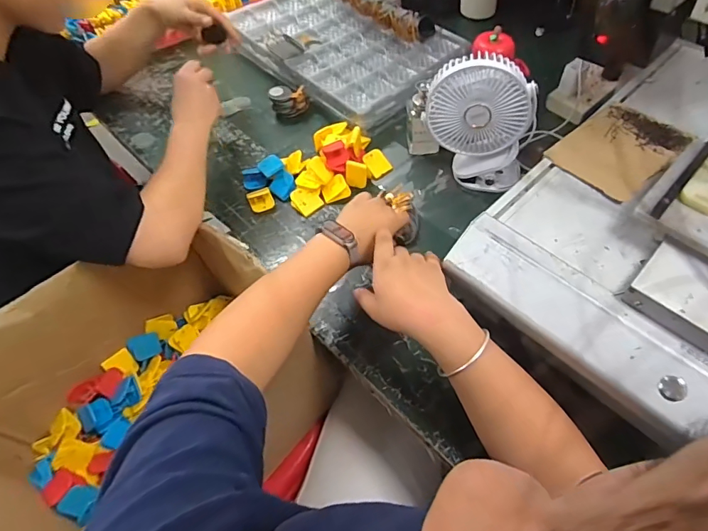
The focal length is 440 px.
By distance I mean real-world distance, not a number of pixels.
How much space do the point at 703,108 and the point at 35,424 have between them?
1.037 meters

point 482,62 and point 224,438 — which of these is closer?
point 224,438

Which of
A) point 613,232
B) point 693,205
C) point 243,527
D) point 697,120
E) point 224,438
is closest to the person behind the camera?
point 243,527

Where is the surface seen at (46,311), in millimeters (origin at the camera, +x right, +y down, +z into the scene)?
(-400, 61, 650)

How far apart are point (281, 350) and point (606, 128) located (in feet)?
1.554

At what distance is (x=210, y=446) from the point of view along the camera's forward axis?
29.8cm

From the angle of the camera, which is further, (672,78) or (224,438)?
(672,78)

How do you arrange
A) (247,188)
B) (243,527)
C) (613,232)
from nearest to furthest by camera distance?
(243,527) → (613,232) → (247,188)

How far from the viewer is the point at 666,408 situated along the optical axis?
34.4cm

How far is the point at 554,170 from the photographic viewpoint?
0.497 m

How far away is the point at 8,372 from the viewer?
0.654 meters

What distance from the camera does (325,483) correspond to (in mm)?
634

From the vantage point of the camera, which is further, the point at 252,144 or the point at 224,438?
the point at 252,144

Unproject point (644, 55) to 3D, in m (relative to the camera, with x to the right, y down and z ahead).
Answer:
(0.419, -0.304, 0.572)

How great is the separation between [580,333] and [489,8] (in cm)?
88.8

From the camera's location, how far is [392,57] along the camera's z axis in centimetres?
85.6

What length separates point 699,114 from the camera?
1.758 ft

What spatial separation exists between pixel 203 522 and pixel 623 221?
17.59 inches

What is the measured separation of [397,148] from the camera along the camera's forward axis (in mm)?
780

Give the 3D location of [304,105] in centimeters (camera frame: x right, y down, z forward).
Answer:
(-8.8, -30.4, 84.9)

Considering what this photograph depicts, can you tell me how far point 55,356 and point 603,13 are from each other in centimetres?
92.8

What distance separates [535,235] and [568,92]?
438 millimetres

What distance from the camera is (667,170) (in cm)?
43.1
